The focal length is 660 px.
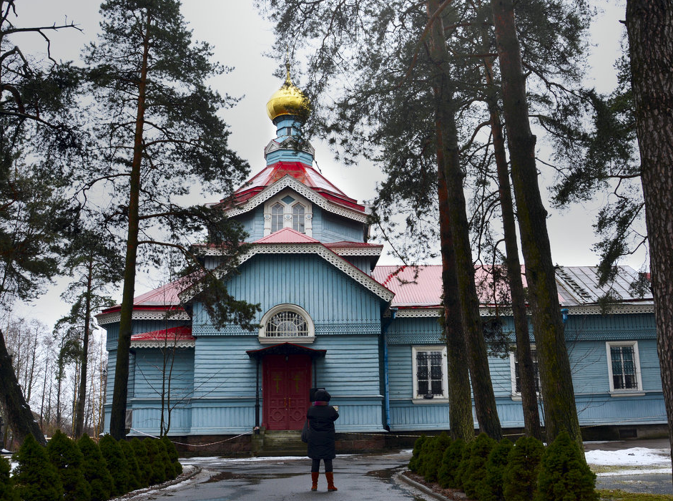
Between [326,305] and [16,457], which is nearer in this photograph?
[16,457]

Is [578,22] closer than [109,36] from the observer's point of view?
Yes

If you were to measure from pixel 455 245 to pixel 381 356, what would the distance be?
41.7ft

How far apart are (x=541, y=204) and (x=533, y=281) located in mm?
986

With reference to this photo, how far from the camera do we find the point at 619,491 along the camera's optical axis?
28.1ft

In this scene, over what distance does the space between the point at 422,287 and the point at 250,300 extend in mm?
8196

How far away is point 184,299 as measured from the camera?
2063 cm

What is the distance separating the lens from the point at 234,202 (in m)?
15.9

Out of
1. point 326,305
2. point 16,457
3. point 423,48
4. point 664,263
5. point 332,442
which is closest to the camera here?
point 664,263

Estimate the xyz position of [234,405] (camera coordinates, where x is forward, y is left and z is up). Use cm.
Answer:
(2113, 327, -496)

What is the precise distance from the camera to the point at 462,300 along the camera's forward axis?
1120cm

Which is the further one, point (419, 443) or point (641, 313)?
point (641, 313)

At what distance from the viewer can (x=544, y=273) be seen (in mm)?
8035

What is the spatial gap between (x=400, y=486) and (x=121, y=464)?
14.3 feet

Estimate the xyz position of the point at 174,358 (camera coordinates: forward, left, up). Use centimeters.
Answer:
(2218, 541, -361)

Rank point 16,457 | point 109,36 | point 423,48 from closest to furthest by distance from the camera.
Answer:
point 16,457, point 423,48, point 109,36

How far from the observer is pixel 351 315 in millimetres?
21774

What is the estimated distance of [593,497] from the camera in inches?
226

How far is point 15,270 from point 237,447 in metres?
8.38

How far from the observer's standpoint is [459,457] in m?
9.73

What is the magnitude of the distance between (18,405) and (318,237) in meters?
15.0

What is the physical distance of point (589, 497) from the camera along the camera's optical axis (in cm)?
574

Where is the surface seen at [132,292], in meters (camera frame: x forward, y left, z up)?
(12.99, 3.99, -0.82)
